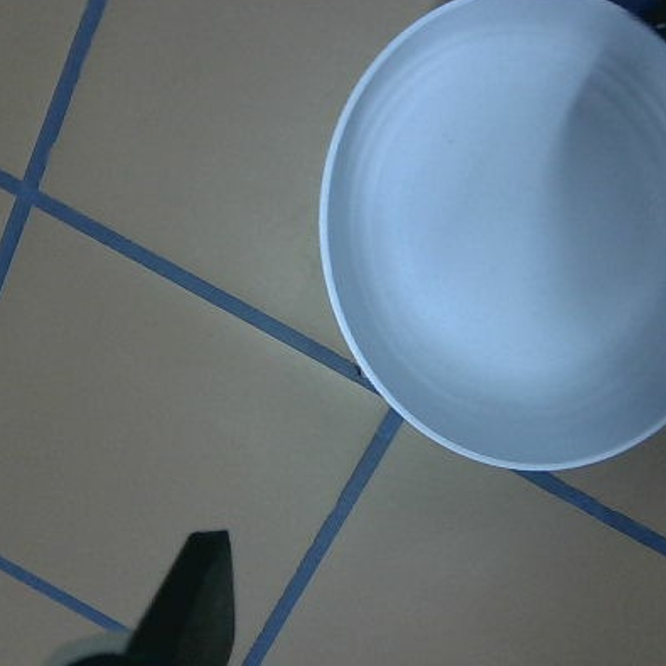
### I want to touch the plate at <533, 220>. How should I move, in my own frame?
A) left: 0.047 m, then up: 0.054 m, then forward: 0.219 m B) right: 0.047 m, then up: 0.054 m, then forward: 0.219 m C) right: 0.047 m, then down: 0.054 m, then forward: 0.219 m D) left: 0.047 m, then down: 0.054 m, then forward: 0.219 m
B

